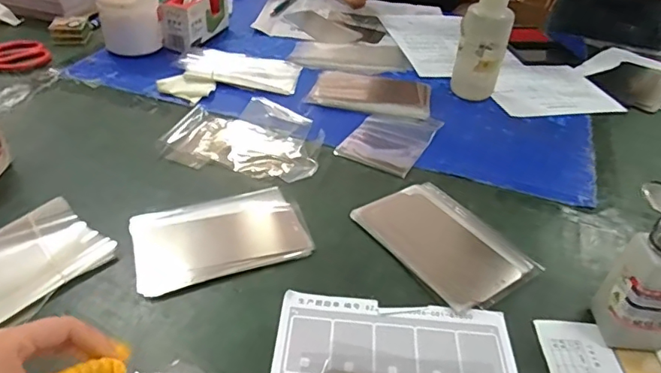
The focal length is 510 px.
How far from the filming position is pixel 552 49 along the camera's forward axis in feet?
3.26

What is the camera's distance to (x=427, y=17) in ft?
3.61

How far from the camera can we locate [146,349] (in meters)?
0.43

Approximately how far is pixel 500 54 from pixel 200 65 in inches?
18.34

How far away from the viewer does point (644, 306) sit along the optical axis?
1.401 feet

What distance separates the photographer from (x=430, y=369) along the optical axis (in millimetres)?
438

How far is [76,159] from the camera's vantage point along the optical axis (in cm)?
63.5

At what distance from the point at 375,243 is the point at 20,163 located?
1.442 ft

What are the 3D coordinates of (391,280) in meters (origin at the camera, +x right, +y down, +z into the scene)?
(0.061, 0.093, 0.510)

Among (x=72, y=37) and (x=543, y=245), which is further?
(x=72, y=37)

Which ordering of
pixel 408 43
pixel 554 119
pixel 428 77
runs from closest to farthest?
1. pixel 554 119
2. pixel 428 77
3. pixel 408 43

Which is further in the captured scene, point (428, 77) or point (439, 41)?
point (439, 41)

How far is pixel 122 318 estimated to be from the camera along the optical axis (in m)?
0.45

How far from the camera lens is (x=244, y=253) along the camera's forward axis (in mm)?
514

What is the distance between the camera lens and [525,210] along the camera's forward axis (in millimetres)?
606

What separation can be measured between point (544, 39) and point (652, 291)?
73.9 centimetres

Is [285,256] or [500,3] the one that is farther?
[500,3]

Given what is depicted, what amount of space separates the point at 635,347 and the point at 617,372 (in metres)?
0.04

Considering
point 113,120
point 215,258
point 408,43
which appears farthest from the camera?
point 408,43

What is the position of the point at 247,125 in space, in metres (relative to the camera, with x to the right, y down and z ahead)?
(-0.116, -0.085, 0.713)

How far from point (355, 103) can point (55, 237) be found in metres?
0.45

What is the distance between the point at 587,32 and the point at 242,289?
1021mm

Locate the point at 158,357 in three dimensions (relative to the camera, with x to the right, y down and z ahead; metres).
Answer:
(-0.143, 0.142, 0.426)
